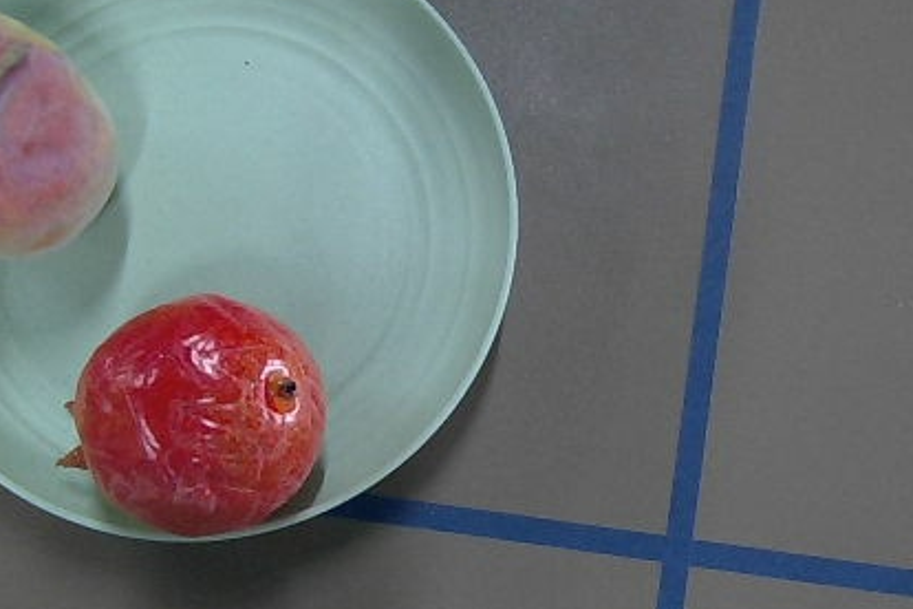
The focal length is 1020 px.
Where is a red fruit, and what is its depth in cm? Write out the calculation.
Pixel: (197, 407)
Opposite edges: (91, 359), (310, 469)
Size in pixels = sqrt((310 - 91)^2 + (469 - 359)^2) = 245 px
True size ≈ 7.7 cm
Depth = focal length * true size / size in pixels = 1020 * 7.7 / 245 = 32.1 cm
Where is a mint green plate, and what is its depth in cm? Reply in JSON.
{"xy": [318, 164], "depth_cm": 39.3}
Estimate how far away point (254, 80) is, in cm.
39.4
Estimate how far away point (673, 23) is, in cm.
40.5
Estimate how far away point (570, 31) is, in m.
0.404
